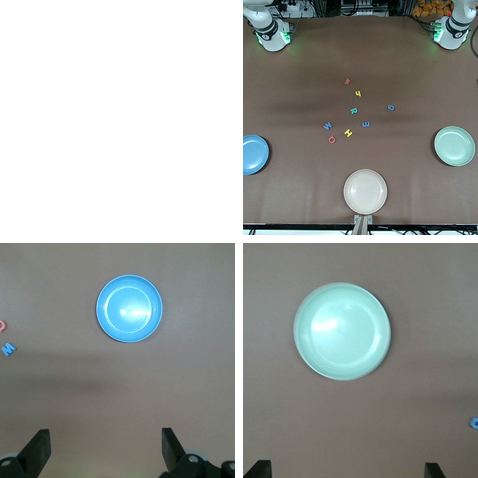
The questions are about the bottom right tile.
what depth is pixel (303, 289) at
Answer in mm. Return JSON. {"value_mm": 572}
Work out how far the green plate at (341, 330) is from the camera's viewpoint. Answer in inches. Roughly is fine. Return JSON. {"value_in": 23}
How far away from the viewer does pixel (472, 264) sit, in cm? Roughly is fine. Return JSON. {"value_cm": 55}
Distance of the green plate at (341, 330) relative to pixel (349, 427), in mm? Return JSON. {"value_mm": 221}
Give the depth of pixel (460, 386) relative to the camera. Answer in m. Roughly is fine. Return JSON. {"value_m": 0.58}
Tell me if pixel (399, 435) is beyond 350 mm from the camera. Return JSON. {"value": true}
